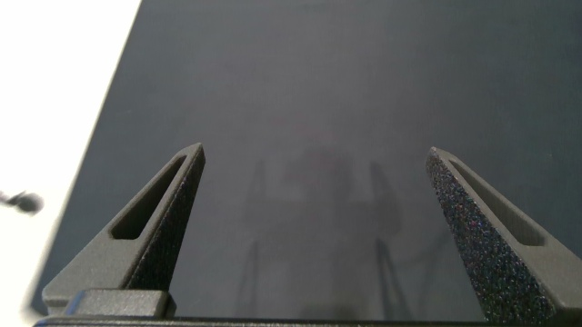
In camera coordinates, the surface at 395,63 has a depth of 308 mm.
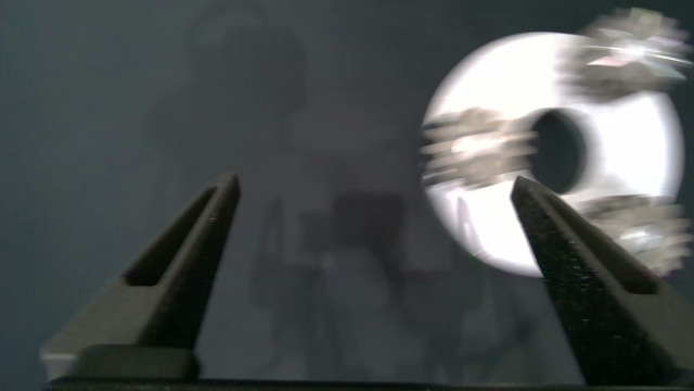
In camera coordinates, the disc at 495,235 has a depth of 197 mm.
